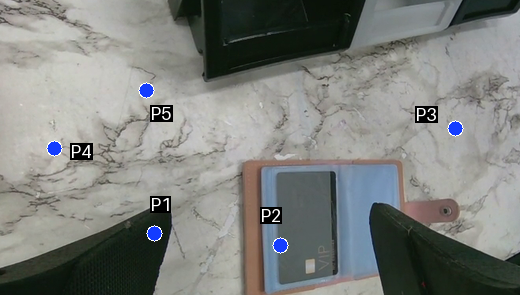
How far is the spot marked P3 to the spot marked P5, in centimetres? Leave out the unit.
31
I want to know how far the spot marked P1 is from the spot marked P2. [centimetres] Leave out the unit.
14
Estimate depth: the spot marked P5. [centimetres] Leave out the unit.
24
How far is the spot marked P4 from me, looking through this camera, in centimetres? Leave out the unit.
22
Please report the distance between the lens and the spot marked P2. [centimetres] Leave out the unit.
26
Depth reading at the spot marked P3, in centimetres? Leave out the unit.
35
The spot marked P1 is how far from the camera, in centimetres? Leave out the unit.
13
